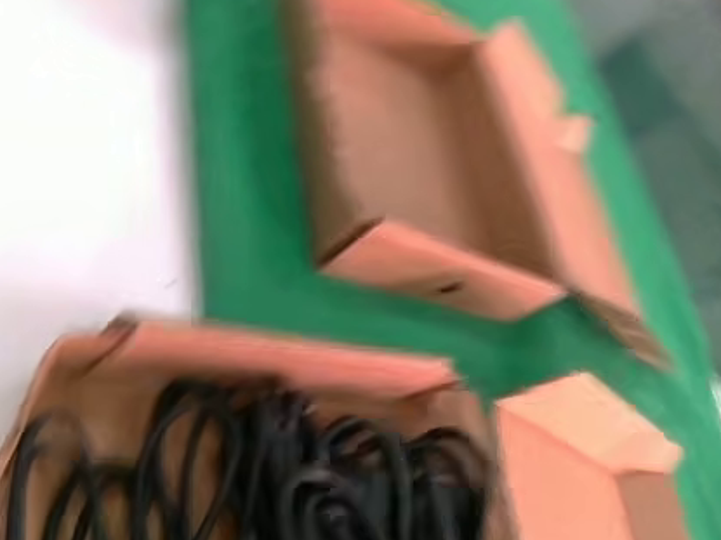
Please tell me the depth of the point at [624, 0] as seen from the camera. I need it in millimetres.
about 4648 millimetres
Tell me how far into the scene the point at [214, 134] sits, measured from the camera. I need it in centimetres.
about 39.8 centimetres
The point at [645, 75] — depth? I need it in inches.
about 163.3 inches
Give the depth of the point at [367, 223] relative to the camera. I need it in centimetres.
about 36.3 centimetres
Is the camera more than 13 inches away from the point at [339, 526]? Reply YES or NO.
NO
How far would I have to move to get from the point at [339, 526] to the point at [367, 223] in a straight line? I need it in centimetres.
about 16.0 centimetres
